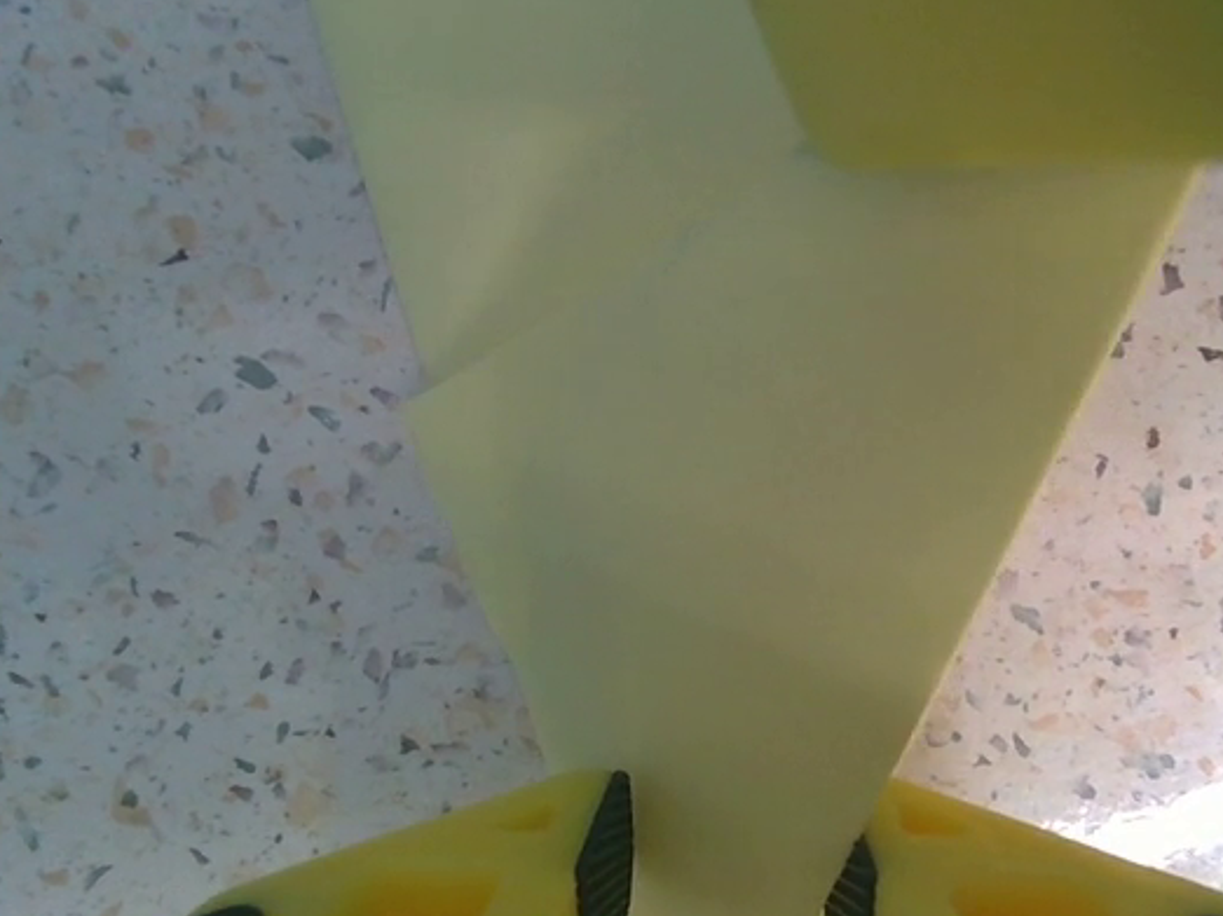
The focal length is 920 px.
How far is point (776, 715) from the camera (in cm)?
9.8
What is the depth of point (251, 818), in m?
0.10
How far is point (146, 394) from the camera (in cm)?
10.3
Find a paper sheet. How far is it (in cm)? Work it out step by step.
Location: (739, 483)
Endpoints: (458, 375), (959, 631)
Apparent size = sqrt((959 - 458)**2 + (631 - 375)**2) = 563 px
True size ~ 6.3 cm
Depth = focal length * true size / apparent size = 920 * 6.3 / 563 = 10.3 cm
